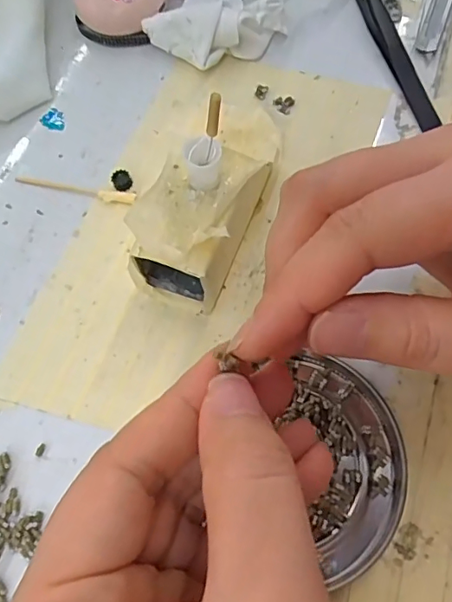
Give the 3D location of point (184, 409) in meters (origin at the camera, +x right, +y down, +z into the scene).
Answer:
(-0.010, 0.026, 0.132)

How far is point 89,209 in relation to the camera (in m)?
0.239

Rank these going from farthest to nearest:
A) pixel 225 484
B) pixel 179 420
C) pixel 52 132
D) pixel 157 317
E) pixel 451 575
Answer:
pixel 52 132 → pixel 157 317 → pixel 451 575 → pixel 179 420 → pixel 225 484

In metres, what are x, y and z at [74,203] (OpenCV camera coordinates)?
(-0.069, -0.044, 0.241)

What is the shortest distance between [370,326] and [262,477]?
0.048 m

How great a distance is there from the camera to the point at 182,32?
0.261 meters

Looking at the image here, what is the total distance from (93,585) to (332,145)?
0.676 feet

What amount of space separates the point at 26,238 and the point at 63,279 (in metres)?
0.028

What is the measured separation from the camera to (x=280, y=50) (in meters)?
0.274

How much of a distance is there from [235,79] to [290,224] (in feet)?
0.502

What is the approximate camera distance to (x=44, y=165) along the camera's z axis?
0.251 meters

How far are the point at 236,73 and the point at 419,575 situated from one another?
234 mm

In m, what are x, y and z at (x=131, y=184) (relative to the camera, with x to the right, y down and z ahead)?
(-0.044, -0.054, 0.243)

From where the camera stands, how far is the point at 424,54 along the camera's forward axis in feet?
0.862

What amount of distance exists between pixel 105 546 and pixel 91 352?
107mm

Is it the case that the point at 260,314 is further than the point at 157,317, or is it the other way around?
the point at 157,317

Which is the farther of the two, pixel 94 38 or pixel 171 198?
pixel 94 38

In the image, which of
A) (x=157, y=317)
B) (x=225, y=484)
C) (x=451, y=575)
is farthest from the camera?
(x=157, y=317)

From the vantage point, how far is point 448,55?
0.264 m

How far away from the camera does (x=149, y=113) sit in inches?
10.28

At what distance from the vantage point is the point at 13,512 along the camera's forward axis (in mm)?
188

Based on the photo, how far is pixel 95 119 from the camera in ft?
0.861

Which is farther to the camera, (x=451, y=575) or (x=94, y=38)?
(x=94, y=38)
